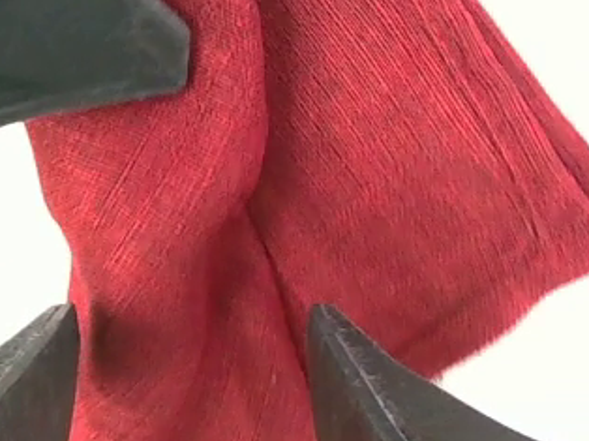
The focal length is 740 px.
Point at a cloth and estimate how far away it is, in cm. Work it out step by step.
Location: (359, 154)
Edge pixels: (62, 228), (585, 148)
Size in the image = sqrt((585 - 62)**2 + (228 - 148)**2) = 529 px
Real size ~ 10.3 cm
Depth = focal length * real size / size in the image = 740 * 10.3 / 529 = 14.4 cm
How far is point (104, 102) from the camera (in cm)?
13.3
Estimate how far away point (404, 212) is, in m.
0.157
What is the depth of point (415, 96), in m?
0.148
